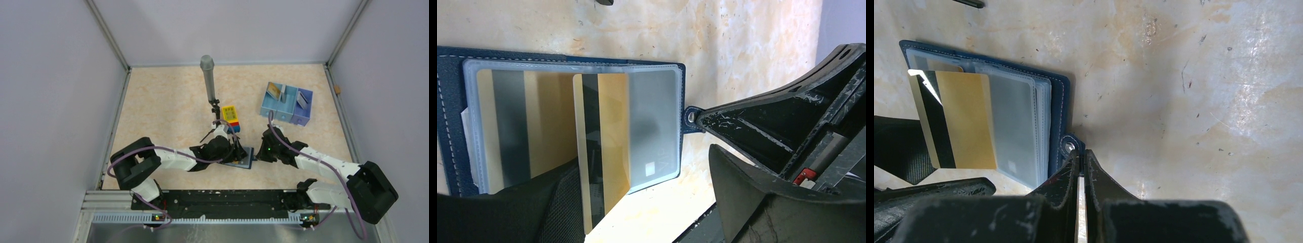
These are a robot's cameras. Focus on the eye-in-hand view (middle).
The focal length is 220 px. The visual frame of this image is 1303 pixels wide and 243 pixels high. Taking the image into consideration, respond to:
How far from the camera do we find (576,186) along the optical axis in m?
0.104

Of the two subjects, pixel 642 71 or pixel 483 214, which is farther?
pixel 642 71

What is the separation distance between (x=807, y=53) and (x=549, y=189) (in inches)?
20.03

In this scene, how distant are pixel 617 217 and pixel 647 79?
4.52 inches

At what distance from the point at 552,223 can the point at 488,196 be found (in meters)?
0.024

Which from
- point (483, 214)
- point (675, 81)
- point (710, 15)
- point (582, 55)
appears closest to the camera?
point (483, 214)

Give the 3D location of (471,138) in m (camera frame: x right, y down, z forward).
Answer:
(-0.088, 0.008, 0.103)

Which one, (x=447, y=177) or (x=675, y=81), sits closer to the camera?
(x=447, y=177)

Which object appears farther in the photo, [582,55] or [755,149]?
[755,149]

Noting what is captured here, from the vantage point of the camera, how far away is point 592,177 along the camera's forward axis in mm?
119

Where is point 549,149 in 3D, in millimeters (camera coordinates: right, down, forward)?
(-58, 16, 119)

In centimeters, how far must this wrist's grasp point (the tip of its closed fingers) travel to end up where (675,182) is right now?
8.6

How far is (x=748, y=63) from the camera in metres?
0.275

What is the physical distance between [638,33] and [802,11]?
35.7 centimetres

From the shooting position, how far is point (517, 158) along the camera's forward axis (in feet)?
0.360

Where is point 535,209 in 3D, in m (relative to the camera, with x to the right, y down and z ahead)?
(-0.038, 0.028, 0.069)

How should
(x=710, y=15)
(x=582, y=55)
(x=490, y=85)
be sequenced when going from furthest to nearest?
(x=710, y=15) → (x=582, y=55) → (x=490, y=85)

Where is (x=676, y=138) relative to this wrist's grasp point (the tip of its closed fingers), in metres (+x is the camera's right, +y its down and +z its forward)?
(0.019, -0.005, 0.042)

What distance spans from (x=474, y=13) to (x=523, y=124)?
0.181ft

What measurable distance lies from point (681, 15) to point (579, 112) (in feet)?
0.424

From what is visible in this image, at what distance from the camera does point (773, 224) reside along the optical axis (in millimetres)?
67

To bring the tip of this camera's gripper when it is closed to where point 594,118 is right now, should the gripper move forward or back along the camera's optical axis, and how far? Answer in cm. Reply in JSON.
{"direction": "back", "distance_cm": 3.2}

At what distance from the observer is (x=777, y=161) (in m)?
0.168

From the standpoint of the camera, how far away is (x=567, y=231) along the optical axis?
9.4 centimetres

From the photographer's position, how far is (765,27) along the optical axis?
0.290 meters

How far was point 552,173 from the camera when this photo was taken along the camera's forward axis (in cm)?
9.5

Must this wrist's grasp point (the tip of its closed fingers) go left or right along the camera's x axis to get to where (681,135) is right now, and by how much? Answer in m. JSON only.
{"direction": "right", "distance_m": 0.024}
